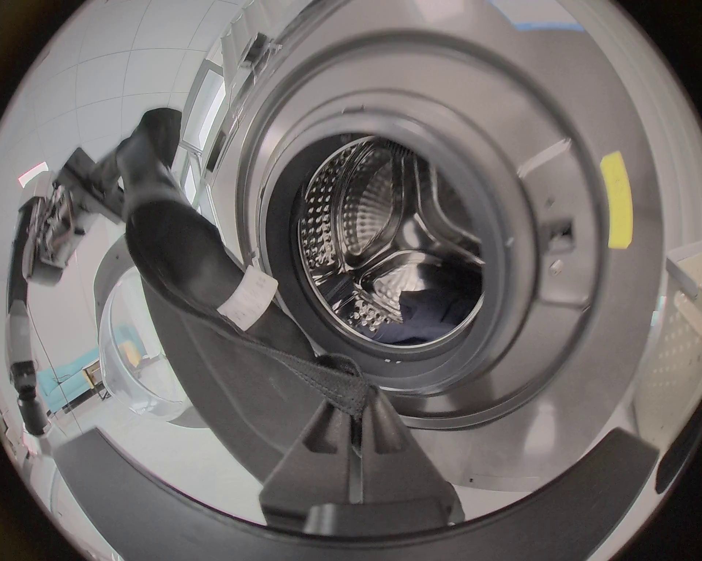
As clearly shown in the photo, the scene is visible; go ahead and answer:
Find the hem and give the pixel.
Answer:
(333, 379)

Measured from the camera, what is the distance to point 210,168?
0.304 m

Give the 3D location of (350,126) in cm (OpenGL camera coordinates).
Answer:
(-0.1, 12.9, -13.3)

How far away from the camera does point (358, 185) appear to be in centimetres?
44.7

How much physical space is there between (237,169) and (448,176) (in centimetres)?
29.6

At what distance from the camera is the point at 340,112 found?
13.5 cm

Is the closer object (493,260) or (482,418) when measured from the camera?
(493,260)

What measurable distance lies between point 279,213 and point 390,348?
0.879ft

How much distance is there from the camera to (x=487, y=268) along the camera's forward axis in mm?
118

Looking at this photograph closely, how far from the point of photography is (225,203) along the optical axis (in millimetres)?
312

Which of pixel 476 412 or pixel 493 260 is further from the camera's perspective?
pixel 476 412

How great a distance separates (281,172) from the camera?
0.650 feet

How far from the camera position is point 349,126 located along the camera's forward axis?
0.134 metres

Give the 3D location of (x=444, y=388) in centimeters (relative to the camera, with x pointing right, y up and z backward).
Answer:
(10.0, -11.8, -17.5)

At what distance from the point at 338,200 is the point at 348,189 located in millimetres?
39

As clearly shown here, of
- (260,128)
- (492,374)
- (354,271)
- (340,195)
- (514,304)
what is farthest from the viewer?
(354,271)

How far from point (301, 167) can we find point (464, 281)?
389 mm

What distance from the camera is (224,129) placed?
0.223 metres
